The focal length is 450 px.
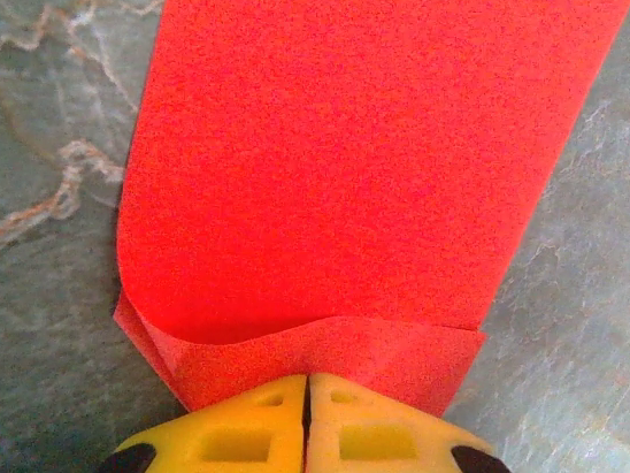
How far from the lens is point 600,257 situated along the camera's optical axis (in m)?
0.185

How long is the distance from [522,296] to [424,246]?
0.065 meters

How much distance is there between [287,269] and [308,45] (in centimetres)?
3.7

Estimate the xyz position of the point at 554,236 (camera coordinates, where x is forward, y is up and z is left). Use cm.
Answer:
(15.0, 0.0, -7.9)

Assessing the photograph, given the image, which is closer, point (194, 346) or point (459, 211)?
point (194, 346)

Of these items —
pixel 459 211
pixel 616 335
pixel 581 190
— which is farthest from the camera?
pixel 616 335

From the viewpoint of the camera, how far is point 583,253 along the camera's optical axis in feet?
0.562

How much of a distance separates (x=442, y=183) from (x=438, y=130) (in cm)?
1.2

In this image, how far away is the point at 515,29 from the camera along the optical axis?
0.098 metres

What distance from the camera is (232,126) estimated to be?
0.065 metres

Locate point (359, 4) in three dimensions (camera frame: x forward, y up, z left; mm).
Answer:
(72, 37, -7)

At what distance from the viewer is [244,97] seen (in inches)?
2.55

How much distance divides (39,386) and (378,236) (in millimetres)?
63

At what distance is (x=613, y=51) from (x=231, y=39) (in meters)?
0.128

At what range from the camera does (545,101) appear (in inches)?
4.53

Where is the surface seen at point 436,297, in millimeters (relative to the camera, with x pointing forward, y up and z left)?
(111, -15, -30)

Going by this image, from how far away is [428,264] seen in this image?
10.5 cm

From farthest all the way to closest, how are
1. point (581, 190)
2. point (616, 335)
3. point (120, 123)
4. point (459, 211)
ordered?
point (616, 335)
point (581, 190)
point (459, 211)
point (120, 123)

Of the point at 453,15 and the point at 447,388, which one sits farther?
the point at 447,388

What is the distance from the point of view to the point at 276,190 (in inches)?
2.90

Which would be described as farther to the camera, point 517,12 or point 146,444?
point 517,12

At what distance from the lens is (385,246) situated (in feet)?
0.310

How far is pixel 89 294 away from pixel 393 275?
61 millimetres
